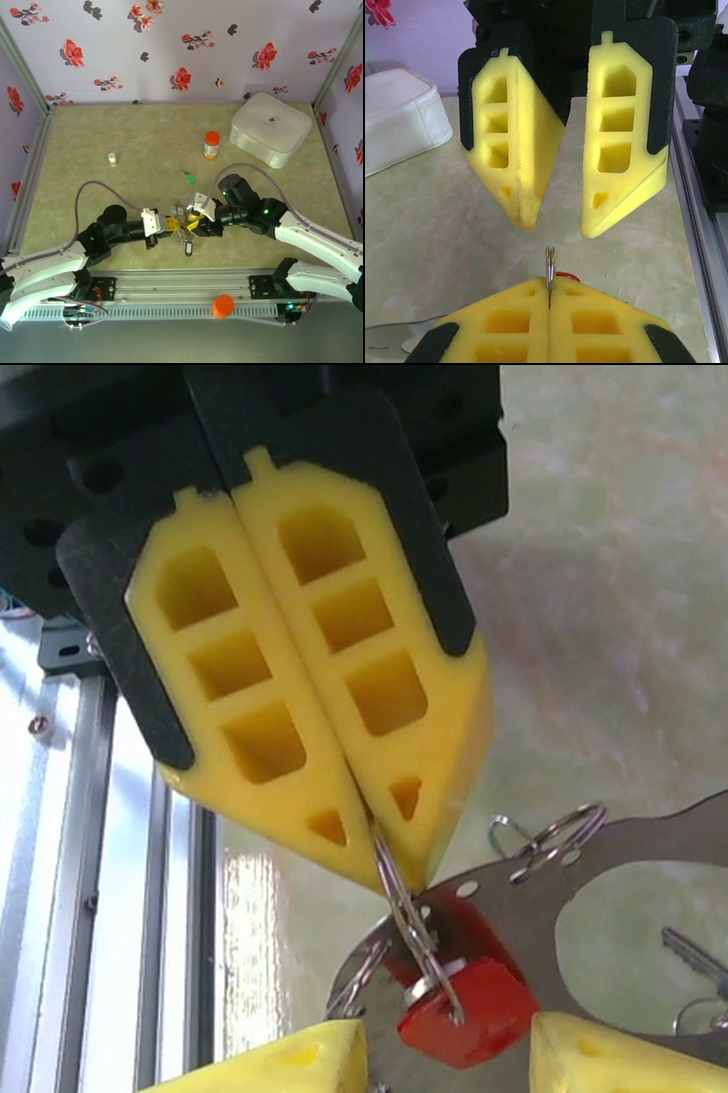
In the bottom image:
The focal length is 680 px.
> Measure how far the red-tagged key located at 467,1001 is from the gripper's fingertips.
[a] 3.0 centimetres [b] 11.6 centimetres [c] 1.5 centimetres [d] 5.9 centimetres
[c] 1.5 centimetres
